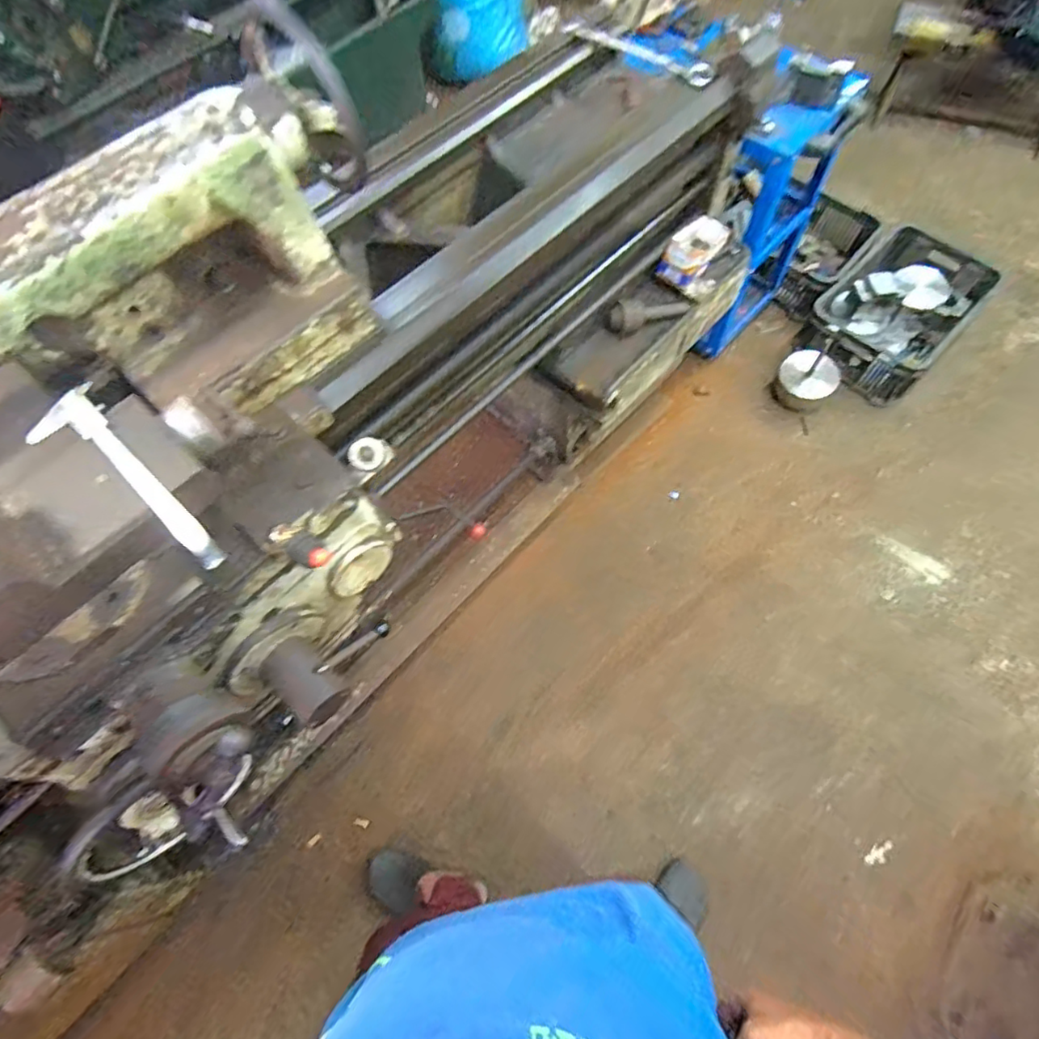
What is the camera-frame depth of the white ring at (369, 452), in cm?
84.6
